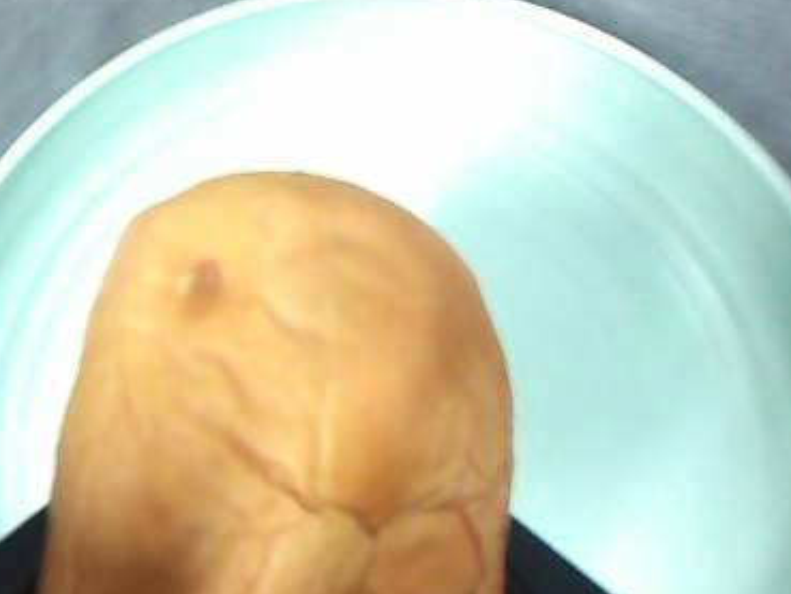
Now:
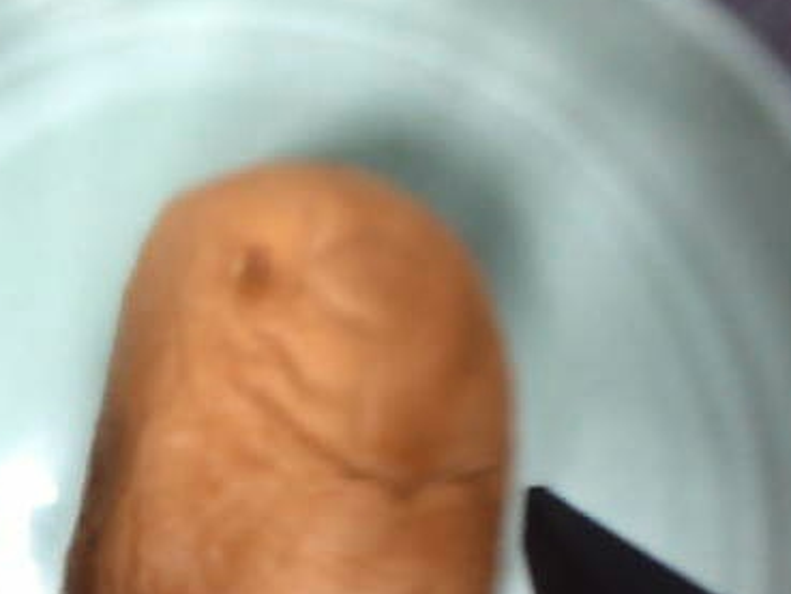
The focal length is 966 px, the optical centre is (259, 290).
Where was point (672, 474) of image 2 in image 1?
[692, 439]
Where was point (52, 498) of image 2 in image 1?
hidden
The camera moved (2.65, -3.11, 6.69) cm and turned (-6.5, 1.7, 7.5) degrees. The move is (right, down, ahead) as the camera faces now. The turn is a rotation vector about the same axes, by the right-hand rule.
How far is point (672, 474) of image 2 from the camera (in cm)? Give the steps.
Same point in image 1: (692, 439)
Lens distortion: small
Corrected for the turn = (692, 439) rotated by (6.5, -1.7, -7.5) degrees = (663, 273)
Parallax in y = 273 - 474 = -201 px
Pixels from centre = 273 - 290 = -17 px
Depth = (focal length × move down - pixels from centre × move ahead) / parallax = (966 × (-3.11) - (-17) × 6.69) / (-201) = (-3004.26 - (-113.73)) / (-201) = -2890.53 / (-201) = 14.4 cm
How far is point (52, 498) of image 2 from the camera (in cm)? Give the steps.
Same point in image 1: hidden, so can't triangulate
Estimated depth ≈ 15.0 cm
